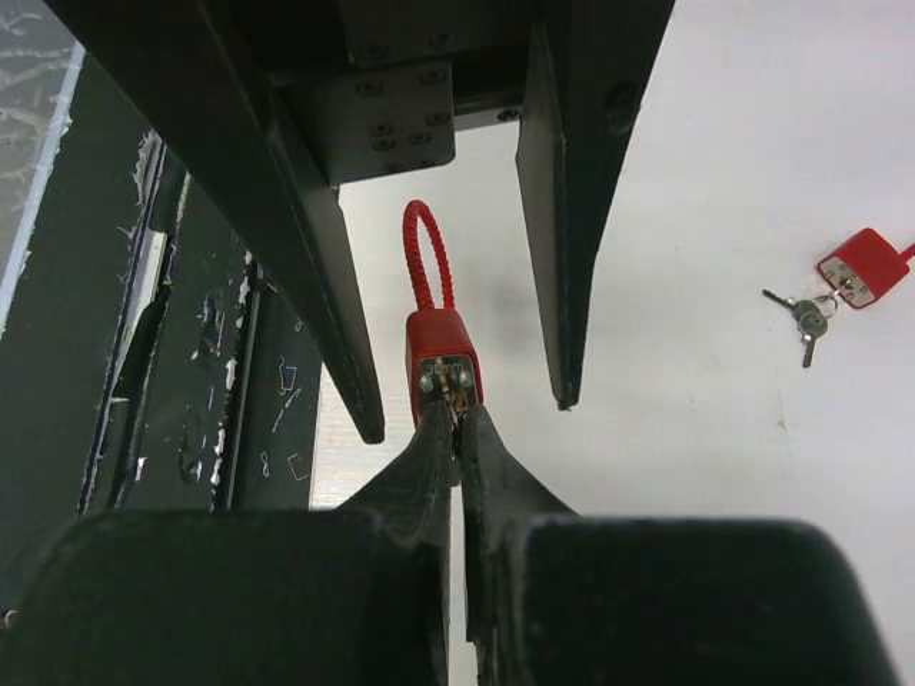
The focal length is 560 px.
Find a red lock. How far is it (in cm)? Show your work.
Position in the image: (865, 265)
Endpoints: (849, 239), (891, 288)
Size in the image = √((891 − 849)² + (288 − 239)²) = 65 px
Actual size ≈ 3.3 cm
Depth = focal length × actual size ÷ size in the image = 560 × 3.3 ÷ 65 = 28.4 cm
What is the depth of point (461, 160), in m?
0.330
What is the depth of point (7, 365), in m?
0.278
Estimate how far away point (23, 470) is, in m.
0.262
